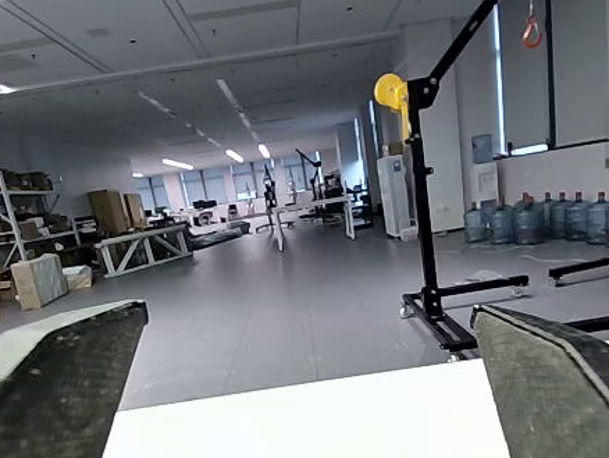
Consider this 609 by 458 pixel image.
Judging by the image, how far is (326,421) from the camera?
0.356m

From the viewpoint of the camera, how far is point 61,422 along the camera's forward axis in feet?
0.216

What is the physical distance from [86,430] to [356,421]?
318mm

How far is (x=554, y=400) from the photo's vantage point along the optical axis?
0.064 m

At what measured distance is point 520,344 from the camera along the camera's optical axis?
2.97 inches

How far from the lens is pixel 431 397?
36.5cm

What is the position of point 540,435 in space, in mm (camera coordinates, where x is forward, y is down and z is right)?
(68, 36, 41)

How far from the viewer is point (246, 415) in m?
0.391

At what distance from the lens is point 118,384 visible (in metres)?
0.082

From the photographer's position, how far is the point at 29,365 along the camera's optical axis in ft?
0.201

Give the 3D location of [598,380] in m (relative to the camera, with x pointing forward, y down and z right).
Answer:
(0.056, 0.021, 0.042)

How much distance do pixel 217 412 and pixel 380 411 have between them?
164 millimetres

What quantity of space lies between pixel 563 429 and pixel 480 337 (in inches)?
1.23

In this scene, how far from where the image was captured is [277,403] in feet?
1.331

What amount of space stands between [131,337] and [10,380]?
3.0cm

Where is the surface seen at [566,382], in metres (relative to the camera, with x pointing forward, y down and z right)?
(0.062, 0.024, 0.041)

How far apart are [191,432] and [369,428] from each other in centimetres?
16.8
